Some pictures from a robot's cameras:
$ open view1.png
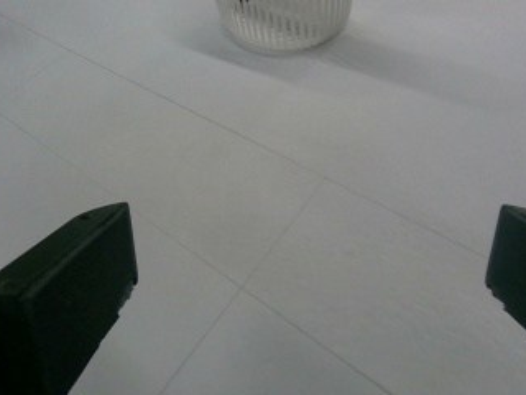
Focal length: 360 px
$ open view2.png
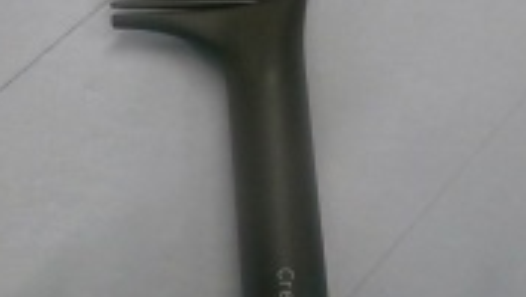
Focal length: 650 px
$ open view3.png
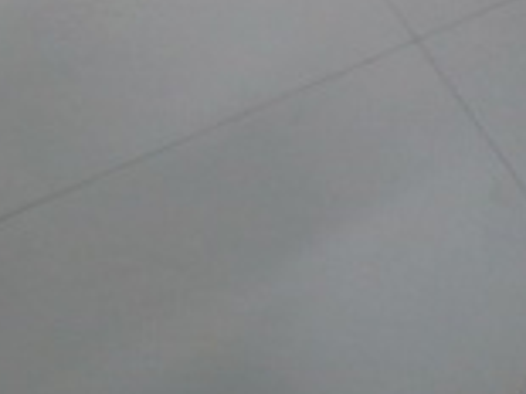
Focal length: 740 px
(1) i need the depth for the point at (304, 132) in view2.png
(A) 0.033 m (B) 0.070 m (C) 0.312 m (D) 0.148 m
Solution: (D) 0.148 m
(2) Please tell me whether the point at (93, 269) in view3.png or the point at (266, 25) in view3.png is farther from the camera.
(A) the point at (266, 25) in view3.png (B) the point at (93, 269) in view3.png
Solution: (A) the point at (266, 25) in view3.png
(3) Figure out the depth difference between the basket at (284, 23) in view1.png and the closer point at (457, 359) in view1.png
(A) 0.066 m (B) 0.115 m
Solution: (B) 0.115 m
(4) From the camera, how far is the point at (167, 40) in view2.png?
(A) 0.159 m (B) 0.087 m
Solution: (A) 0.159 m
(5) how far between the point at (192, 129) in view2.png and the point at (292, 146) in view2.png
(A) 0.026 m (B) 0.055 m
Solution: (A) 0.026 m
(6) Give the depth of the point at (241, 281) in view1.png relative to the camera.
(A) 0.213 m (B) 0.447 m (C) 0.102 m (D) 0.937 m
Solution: (A) 0.213 m
